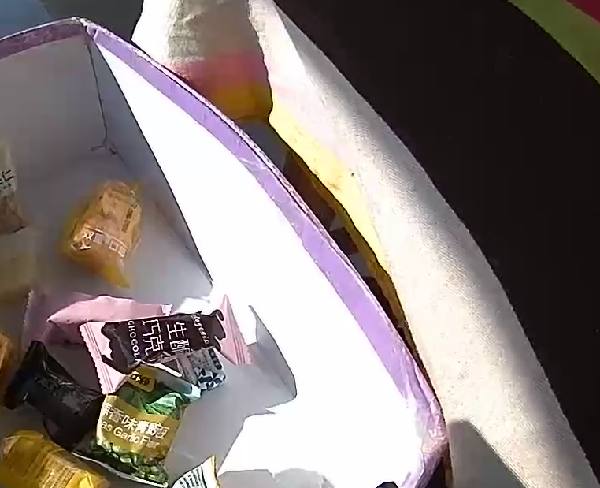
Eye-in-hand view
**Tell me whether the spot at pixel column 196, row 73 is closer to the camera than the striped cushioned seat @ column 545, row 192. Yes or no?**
No.

